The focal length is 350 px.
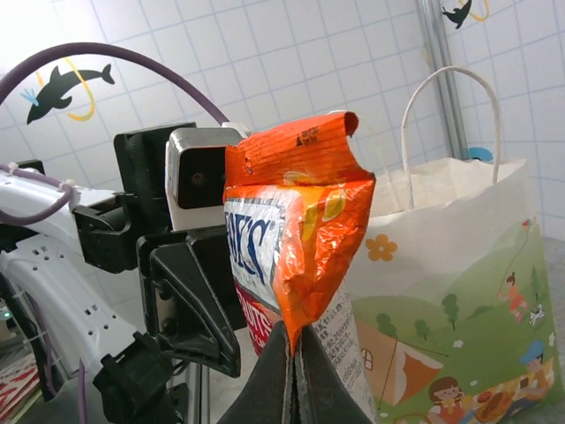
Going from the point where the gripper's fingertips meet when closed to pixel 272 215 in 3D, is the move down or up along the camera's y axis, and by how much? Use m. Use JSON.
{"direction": "up", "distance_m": 0.034}

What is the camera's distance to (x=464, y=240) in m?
0.299

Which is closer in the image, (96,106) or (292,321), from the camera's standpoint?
(292,321)

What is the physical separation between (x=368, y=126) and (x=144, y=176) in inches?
24.94

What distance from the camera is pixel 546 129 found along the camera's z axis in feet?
2.084

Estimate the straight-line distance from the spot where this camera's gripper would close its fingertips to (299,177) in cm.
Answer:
4.4

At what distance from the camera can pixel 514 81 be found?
66.5 cm

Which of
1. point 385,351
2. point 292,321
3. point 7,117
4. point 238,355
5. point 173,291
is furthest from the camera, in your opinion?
point 7,117

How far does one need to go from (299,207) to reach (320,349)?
3.5cm

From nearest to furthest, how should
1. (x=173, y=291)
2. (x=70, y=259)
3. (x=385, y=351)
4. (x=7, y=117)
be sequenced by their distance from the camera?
(x=173, y=291)
(x=385, y=351)
(x=70, y=259)
(x=7, y=117)

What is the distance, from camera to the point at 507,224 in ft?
1.004

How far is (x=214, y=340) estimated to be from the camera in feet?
0.528

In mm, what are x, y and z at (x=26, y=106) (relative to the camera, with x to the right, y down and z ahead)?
(-499, -204, 655)

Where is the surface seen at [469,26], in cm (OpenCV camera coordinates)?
(38.5, -39.0, 71.8)

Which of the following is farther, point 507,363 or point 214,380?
point 214,380

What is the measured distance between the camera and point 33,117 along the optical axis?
661 mm

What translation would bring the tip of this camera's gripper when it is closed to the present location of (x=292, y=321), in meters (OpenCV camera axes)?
(0.000, -0.008, -0.011)

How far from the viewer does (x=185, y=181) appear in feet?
0.646

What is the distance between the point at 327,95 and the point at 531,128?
0.412 metres

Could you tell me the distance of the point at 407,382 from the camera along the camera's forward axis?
1.062 feet

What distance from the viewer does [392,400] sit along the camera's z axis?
0.333 meters

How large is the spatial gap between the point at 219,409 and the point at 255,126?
0.540 metres

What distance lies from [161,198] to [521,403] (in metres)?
0.397

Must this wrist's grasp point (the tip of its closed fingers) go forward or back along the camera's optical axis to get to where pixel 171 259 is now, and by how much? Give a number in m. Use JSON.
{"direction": "forward", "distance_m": 0.091}

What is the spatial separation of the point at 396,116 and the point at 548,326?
591 mm

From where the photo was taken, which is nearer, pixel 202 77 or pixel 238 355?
pixel 238 355

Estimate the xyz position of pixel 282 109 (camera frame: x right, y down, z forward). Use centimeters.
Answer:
(-0.6, -22.6, 76.2)
